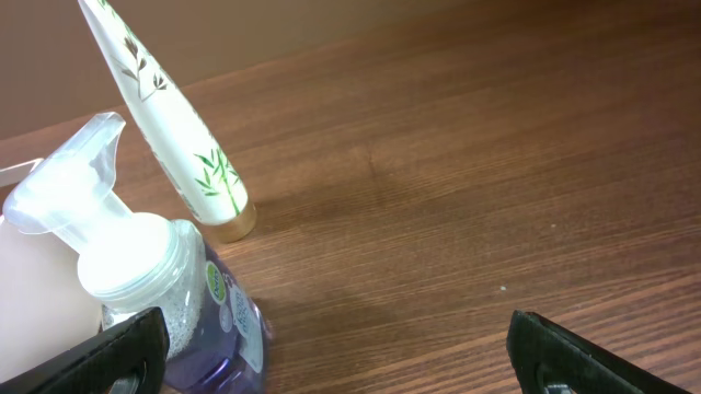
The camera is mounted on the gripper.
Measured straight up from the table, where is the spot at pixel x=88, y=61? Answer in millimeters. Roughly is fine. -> 73 mm
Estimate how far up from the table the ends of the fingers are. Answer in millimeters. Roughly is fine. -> 137 mm
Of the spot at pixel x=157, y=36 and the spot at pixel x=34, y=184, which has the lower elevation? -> The spot at pixel x=157, y=36
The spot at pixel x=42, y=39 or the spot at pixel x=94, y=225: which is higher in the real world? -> The spot at pixel x=94, y=225
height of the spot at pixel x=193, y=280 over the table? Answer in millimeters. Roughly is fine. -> 103 mm
